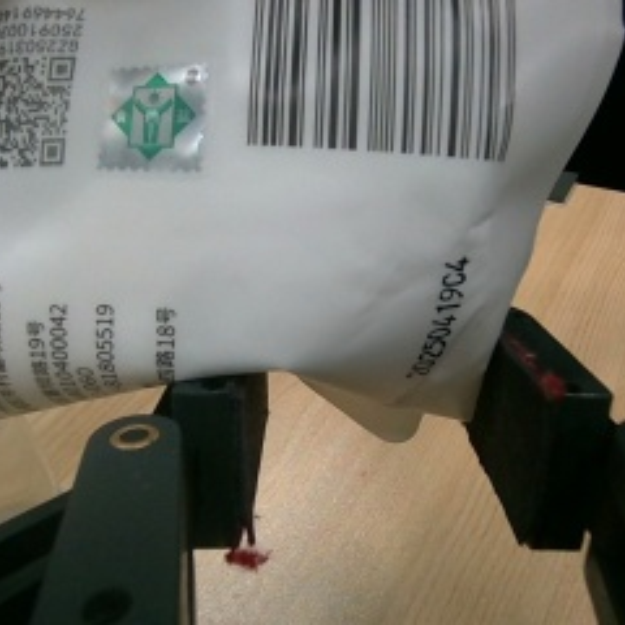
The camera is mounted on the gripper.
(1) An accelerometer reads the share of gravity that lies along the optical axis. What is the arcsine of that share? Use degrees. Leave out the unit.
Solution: 37
